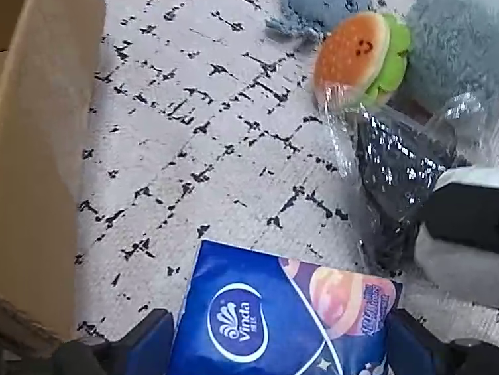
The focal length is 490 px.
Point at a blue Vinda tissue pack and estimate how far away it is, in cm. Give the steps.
Location: (270, 331)
Endpoints: (182, 312), (385, 356)
Size in pixels = √((385 − 182)² + (356 − 312)²) = 208 px
True size ≈ 6.1 cm
Depth = focal length × true size / size in pixels = 490 × 6.1 / 208 = 14.4 cm
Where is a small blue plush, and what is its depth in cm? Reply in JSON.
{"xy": [317, 1], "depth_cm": 29.0}
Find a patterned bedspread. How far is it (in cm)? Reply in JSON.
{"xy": [207, 139], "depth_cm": 24.2}
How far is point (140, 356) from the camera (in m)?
0.115
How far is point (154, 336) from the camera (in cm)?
12.5
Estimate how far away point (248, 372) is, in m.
0.134
